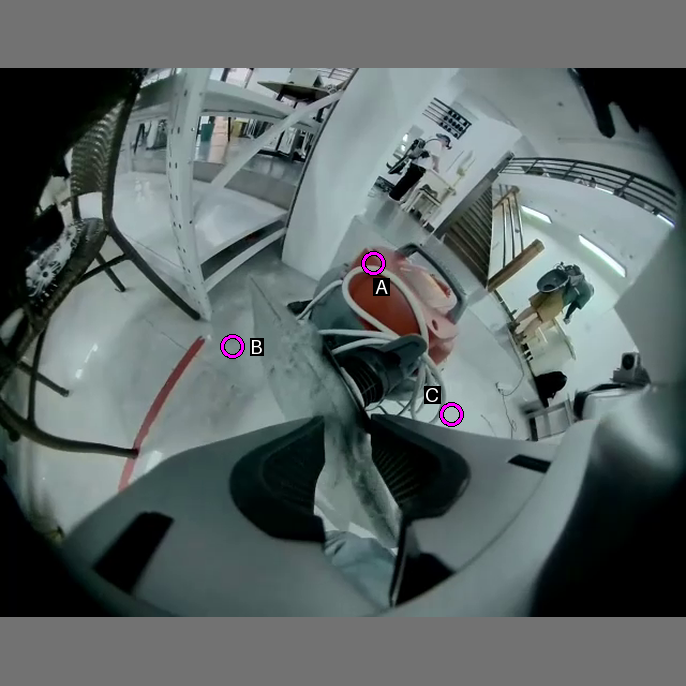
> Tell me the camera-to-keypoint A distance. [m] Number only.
0.170
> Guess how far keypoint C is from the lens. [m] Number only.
0.730
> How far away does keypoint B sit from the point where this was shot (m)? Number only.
0.419
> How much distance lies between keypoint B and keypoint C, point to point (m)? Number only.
1.024
